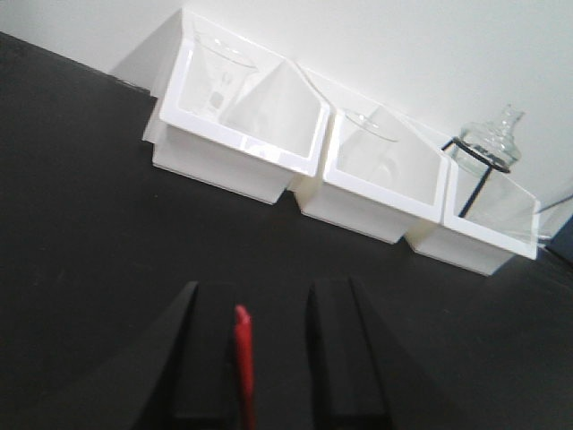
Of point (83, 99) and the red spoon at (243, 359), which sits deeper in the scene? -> point (83, 99)
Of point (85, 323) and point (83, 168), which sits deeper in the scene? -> point (83, 168)
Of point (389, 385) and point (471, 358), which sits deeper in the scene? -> point (471, 358)
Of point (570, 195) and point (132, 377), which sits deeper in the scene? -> point (570, 195)
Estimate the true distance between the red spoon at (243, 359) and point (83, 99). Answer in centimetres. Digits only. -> 42.7
